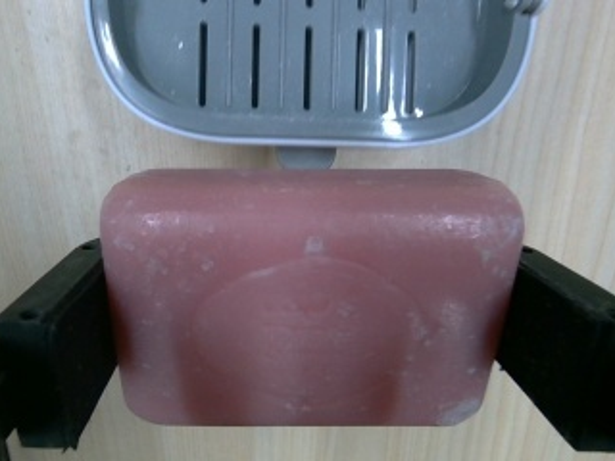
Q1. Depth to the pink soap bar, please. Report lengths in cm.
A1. 6.8

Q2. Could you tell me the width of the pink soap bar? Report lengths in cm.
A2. 4.6

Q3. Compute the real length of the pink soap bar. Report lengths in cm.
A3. 6.9

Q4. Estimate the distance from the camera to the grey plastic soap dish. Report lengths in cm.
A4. 12.9

